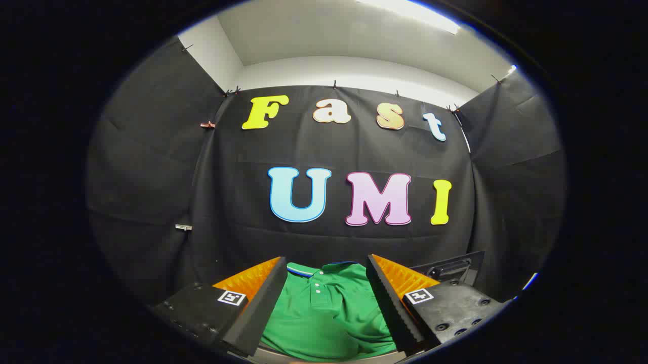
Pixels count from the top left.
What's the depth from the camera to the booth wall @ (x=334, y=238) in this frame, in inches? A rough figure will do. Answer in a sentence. In this image, the depth of the booth wall @ (x=334, y=238) is roughly 32 inches.
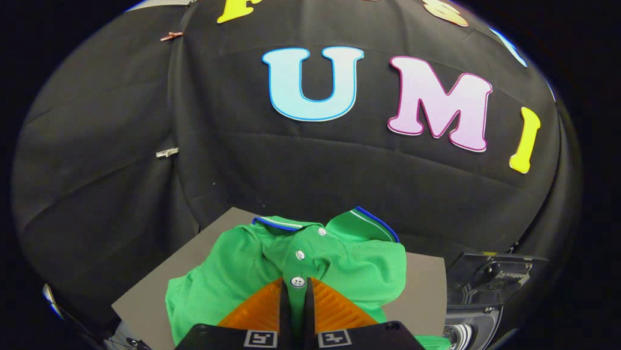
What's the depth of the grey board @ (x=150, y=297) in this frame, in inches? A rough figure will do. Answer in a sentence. In this image, the depth of the grey board @ (x=150, y=297) is roughly 6 inches.
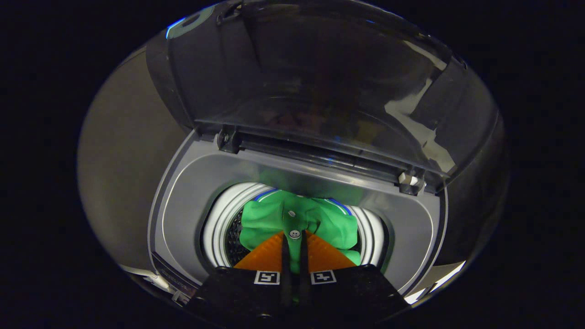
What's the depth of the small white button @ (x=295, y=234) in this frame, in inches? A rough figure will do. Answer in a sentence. In this image, the depth of the small white button @ (x=295, y=234) is roughly 5 inches.
